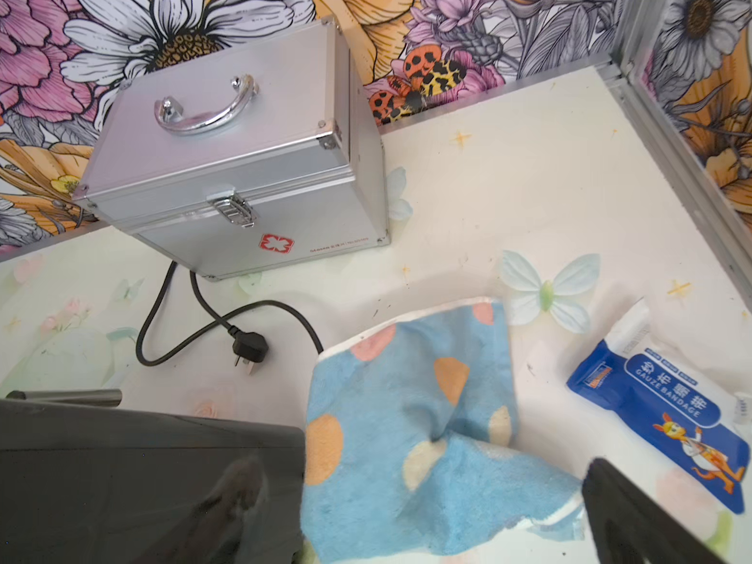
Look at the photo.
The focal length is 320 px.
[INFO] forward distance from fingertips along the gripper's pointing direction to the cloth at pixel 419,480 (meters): 0.090
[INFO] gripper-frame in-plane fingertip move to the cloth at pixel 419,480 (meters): 0.006 to the left, 0.134 down
